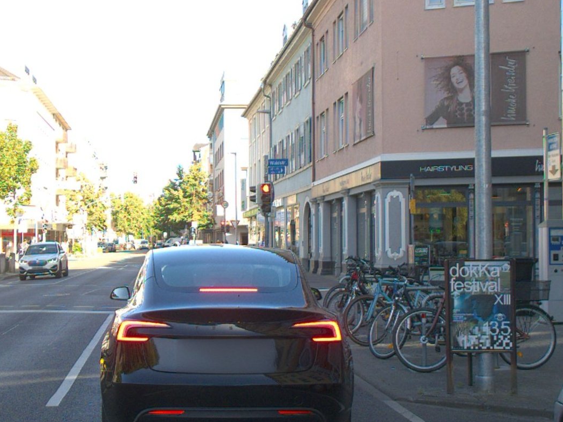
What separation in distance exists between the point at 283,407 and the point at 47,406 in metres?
3.09

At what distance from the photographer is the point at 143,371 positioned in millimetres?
5570

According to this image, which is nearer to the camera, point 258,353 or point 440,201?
point 258,353

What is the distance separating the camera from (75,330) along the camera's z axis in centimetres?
1443

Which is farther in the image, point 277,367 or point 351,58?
point 351,58

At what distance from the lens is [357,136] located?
3119 cm

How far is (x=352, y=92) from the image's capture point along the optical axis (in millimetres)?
32243

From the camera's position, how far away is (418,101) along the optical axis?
27.8m

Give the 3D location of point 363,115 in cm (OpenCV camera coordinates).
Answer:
(280, -312, 3042)

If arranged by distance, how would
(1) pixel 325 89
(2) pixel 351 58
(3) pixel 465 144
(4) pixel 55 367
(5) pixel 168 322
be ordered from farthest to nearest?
(1) pixel 325 89
(2) pixel 351 58
(3) pixel 465 144
(4) pixel 55 367
(5) pixel 168 322

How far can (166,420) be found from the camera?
5.59 m

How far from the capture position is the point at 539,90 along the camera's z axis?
2697cm

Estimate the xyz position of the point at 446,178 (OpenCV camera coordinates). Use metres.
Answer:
(5.05, -0.95, 27.46)

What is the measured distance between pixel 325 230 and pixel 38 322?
22881mm

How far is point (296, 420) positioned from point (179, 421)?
0.76 meters

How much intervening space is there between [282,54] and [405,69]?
67.3 feet

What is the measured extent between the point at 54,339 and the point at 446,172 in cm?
1688

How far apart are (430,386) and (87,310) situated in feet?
35.2

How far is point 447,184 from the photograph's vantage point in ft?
90.8

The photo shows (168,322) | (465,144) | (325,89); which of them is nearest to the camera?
(168,322)

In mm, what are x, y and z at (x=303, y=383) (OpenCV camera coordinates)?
(140, 1068, 5670)

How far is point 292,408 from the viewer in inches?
221

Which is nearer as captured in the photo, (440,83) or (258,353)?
(258,353)
